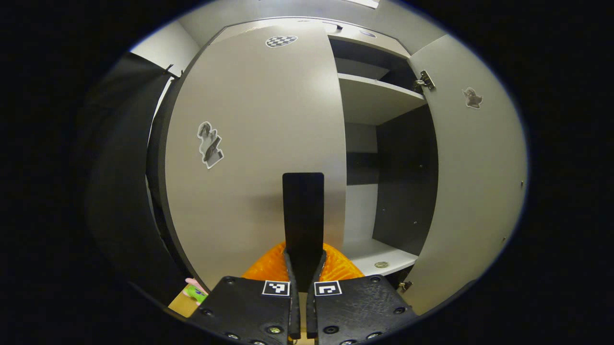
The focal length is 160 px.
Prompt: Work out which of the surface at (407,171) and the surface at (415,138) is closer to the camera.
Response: surface at (415,138)

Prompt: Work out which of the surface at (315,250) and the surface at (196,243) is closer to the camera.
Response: surface at (315,250)

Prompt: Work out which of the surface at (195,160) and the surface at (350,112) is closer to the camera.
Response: surface at (195,160)

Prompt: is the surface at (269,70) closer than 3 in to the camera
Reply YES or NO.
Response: NO.

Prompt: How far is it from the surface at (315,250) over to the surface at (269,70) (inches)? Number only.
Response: 9.9

